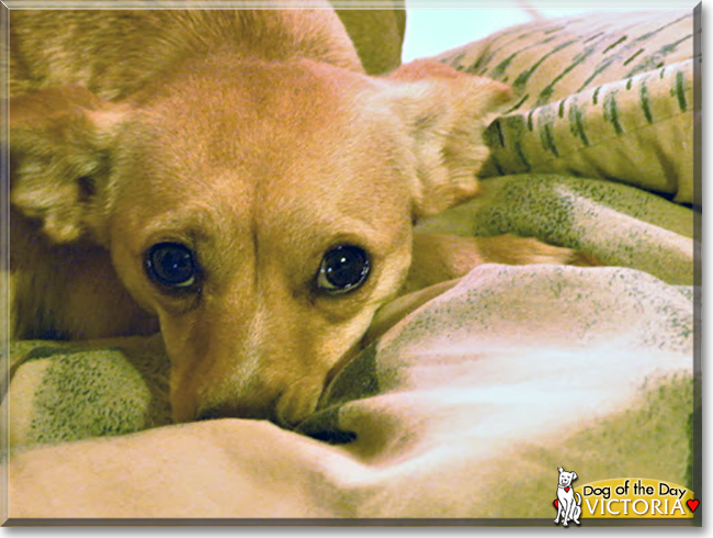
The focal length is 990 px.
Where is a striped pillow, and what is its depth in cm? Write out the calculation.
Pixel: (595, 98)
Endpoints: (439, 58), (691, 113)
Span in pixels = √((691 − 439)² + (113 − 58)²) = 258 px
True span ≈ 19.0 cm
Distance = focal length × true span / span in pixels = 990 × 19.0 / 258 = 72.9 cm
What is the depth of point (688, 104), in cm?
64.8
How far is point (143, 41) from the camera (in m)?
0.73
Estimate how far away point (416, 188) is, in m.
0.72
